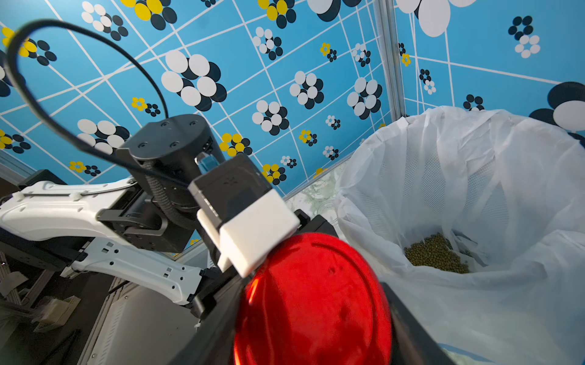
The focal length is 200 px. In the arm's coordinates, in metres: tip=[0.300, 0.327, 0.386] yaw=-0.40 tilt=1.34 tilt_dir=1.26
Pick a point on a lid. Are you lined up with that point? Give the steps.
Lid: at (317, 304)
Spot straight below the gripper: (305, 294)
Offset right in the picture ≈ 0.012 m
Offset up in the picture ≈ -0.012 m
Picture right, in the arm's axes = (cos(yaw), sin(yaw)) = (cos(-0.40), sin(-0.40)) = (0.921, -0.389)
Picture up, in the arm's axes = (-sin(yaw), cos(yaw)) = (0.389, 0.921)
Move = offset right × picture right + offset up × picture up = 0.012 × (0.921, -0.389) + (-0.012) × (0.389, 0.921) = (0.006, -0.016) m
New position = tip + move = (0.300, 0.327) + (0.006, -0.016) = (0.306, 0.311) m
Length of the move = √(0.006² + (-0.016)²) = 0.017 m
Lined up (within 0.02 m)? 0.017 < 0.02, so yes
